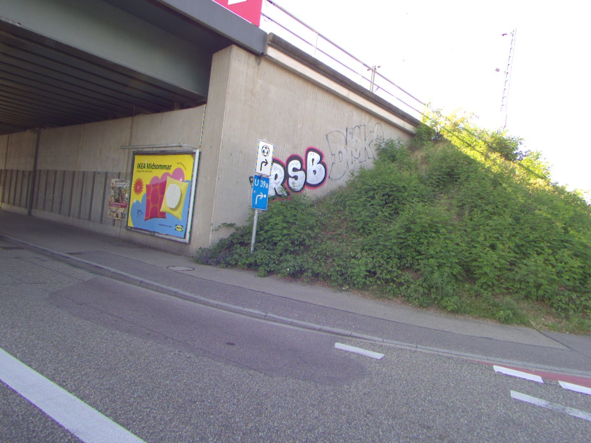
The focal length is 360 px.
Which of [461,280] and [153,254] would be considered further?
[153,254]

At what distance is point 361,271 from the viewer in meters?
8.21

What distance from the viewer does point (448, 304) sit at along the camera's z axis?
7.60 meters

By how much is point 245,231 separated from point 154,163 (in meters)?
4.09

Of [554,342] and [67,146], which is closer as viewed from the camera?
[554,342]

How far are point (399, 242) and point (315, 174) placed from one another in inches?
208

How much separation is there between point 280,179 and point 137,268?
17.7ft

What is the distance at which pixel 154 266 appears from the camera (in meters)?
8.98

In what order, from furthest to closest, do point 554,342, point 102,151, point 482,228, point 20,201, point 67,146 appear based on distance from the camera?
point 20,201, point 67,146, point 102,151, point 482,228, point 554,342

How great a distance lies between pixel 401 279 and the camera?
820 centimetres

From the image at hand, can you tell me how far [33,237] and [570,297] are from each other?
1514 centimetres

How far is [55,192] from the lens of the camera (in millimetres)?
18158

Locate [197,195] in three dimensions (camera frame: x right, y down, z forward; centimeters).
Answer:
(-292, -75, 1111)

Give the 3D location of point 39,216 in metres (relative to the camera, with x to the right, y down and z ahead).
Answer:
(-13.14, -0.21, 19.24)

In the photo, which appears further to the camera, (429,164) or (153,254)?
(429,164)

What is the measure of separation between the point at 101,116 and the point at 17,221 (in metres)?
5.98

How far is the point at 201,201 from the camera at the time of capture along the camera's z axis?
1095cm

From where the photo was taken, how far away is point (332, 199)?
42.4 ft

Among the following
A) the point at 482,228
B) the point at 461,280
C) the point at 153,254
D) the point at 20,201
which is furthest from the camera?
the point at 20,201

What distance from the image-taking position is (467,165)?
41.4ft

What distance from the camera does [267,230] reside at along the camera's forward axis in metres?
10.4

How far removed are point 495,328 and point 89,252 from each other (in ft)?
32.9

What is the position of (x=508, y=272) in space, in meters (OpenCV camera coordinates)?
(4.90, 1.13, 8.17)
